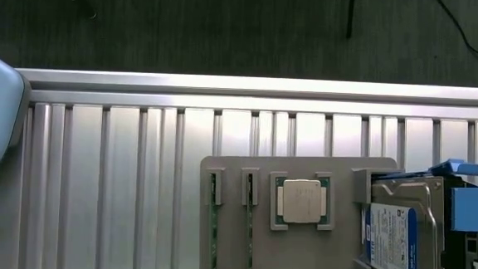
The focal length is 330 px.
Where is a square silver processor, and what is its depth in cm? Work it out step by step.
Pixel: (301, 198)
Edge pixels: (278, 201), (321, 201)
Apparent size = 321 - 278 = 43 px
Actual size ≈ 4.3 cm
Depth = focal length · actual size / apparent size = 330 · 4.3 / 43 = 33.0 cm
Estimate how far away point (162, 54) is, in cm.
119.9
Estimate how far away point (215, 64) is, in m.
1.206
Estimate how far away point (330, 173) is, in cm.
33.4
